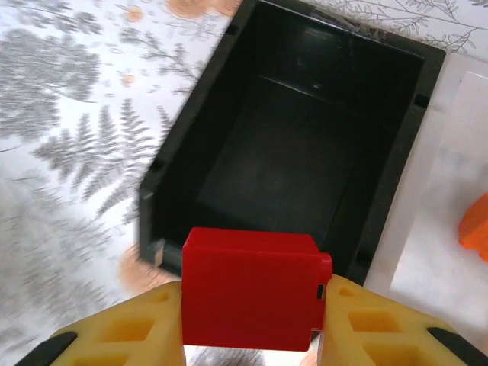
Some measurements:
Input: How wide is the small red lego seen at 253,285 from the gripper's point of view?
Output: 3.8 centimetres
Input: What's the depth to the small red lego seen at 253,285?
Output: 7.9 centimetres
